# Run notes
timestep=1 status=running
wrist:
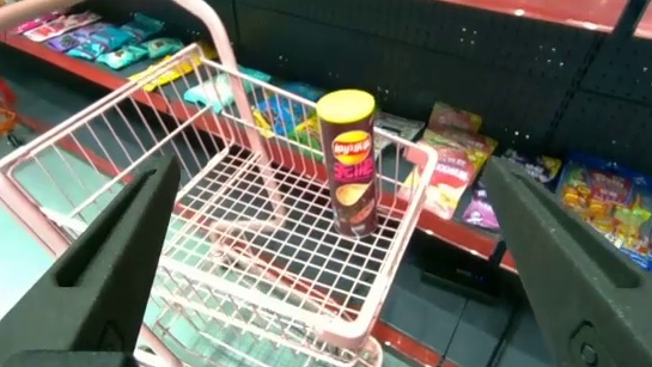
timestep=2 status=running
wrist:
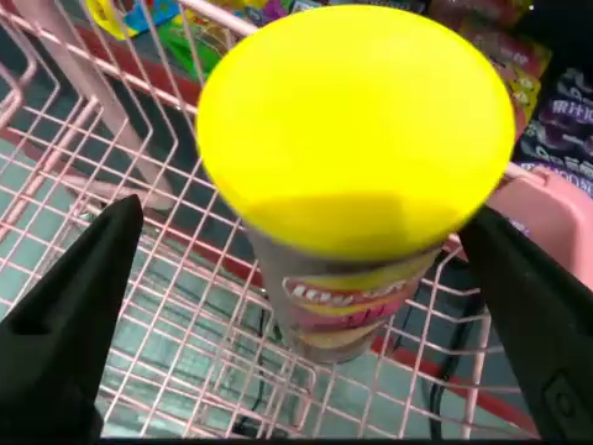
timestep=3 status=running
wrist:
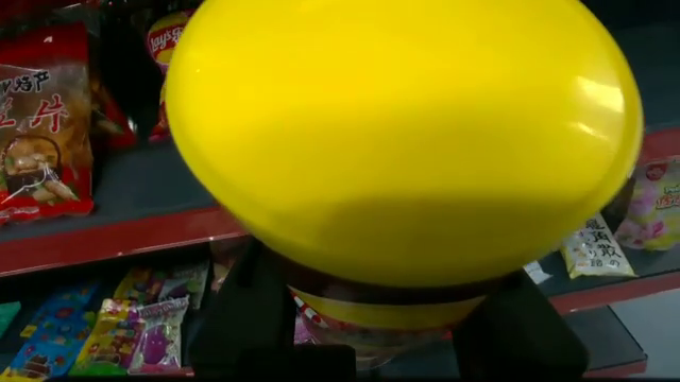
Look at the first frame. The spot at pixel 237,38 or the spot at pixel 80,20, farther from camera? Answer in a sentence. The more distant is the spot at pixel 80,20.
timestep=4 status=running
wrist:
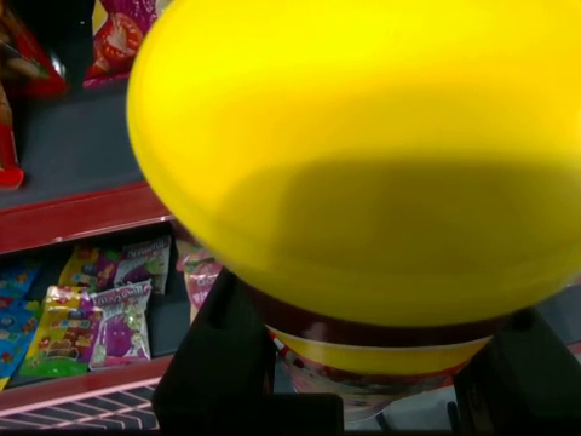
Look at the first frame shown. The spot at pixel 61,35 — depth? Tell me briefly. 126 cm, roughly.
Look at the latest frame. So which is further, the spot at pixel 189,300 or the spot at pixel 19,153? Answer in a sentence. It's the spot at pixel 189,300.
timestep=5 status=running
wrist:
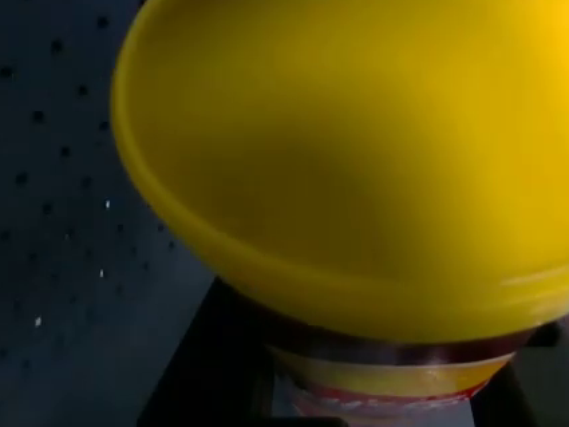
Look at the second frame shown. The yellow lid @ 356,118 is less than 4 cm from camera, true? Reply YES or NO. NO
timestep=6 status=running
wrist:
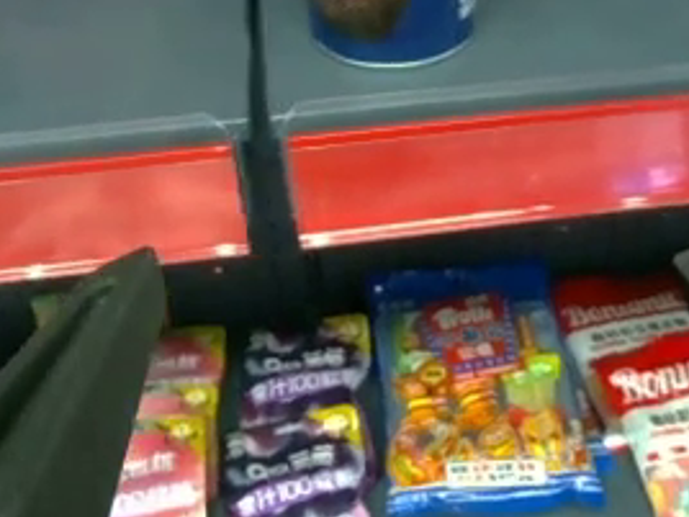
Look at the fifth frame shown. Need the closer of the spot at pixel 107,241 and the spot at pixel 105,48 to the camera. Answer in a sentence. The spot at pixel 105,48 is the nearer one.
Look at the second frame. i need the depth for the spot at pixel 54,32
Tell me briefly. About 28 cm.
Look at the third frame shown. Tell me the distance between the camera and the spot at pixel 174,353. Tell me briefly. About 67 cm from the camera.
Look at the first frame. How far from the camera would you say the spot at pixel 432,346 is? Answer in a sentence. It's about 96 cm away.
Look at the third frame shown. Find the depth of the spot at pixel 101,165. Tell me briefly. Maybe 48 cm.
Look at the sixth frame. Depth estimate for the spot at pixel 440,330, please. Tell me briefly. Estimated at 70 cm.
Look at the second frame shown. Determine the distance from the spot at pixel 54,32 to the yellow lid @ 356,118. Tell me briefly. Roughly 30 cm in a straight line.
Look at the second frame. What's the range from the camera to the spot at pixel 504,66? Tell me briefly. 48 cm from the camera.
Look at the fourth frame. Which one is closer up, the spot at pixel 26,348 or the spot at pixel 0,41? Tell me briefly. Should be the spot at pixel 0,41.
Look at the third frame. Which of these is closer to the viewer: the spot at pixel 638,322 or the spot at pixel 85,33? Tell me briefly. Should be the spot at pixel 85,33.
